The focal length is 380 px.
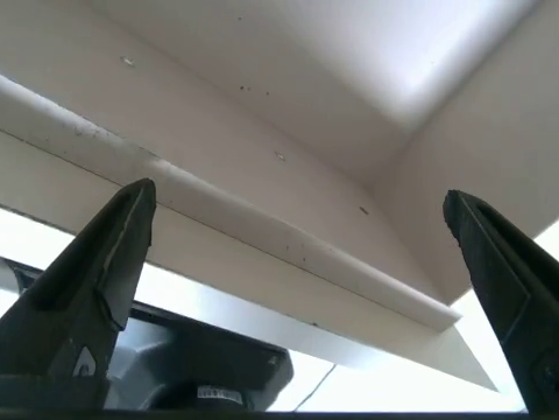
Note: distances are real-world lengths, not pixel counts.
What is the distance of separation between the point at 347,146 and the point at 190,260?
0.196m

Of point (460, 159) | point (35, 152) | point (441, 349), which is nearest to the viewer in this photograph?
point (35, 152)

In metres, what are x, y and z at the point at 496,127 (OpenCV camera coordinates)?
(0.141, -0.053, 0.246)

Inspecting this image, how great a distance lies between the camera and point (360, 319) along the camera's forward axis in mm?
172

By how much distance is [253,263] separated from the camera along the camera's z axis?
0.154 metres

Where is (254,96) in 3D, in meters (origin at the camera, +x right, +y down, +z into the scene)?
(-0.017, -0.078, 0.261)

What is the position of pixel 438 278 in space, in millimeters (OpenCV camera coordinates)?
(94, 40, 224)

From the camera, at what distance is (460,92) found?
28.3cm

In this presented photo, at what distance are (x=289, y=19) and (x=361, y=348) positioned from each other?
0.648 ft

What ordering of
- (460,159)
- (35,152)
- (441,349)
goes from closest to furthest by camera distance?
(35,152)
(441,349)
(460,159)

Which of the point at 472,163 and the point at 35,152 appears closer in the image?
the point at 35,152

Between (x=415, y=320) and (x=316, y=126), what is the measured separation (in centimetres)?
15.1

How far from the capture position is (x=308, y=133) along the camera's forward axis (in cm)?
28.4

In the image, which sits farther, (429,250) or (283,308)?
(429,250)

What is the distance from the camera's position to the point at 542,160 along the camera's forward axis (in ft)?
0.700

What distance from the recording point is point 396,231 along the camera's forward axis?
0.848ft

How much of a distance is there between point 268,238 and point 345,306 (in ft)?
0.155

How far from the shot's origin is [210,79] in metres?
0.249

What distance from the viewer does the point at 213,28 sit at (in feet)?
0.765

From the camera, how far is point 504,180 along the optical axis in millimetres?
225

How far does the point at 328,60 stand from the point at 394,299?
0.163m

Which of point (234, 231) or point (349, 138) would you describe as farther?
point (349, 138)

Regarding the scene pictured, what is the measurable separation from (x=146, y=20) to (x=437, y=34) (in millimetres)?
191
